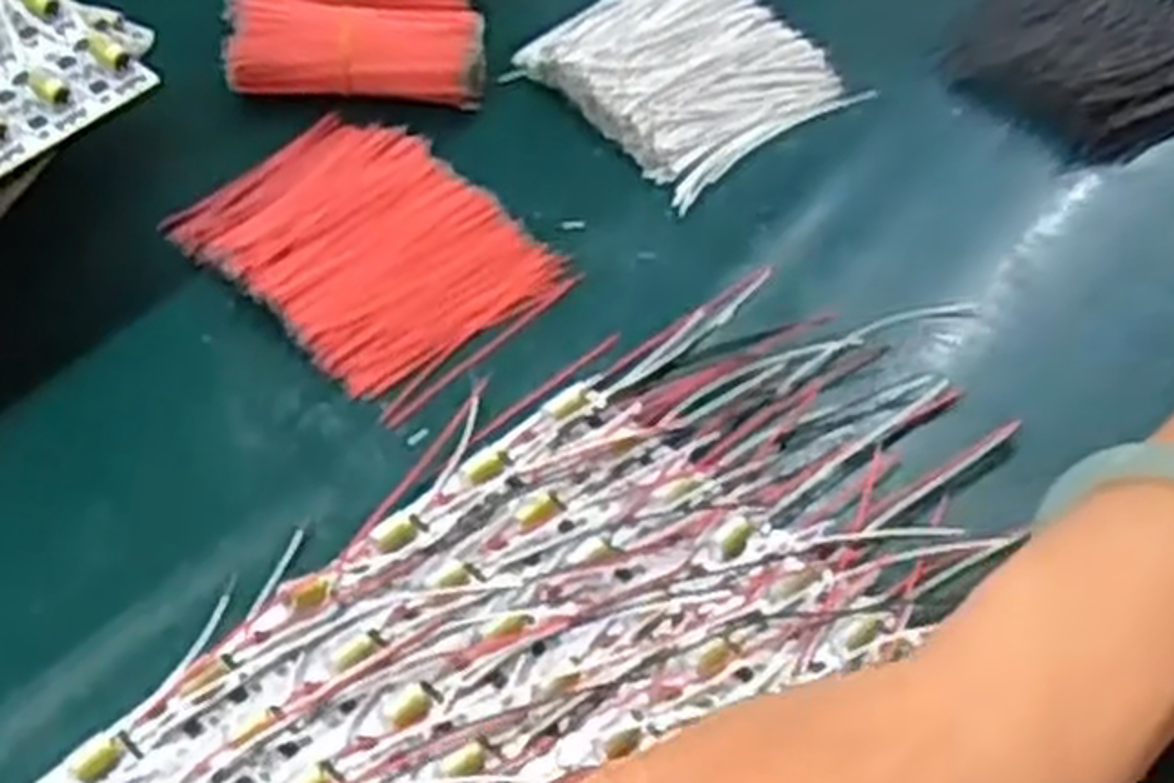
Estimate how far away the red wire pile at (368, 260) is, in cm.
46.8
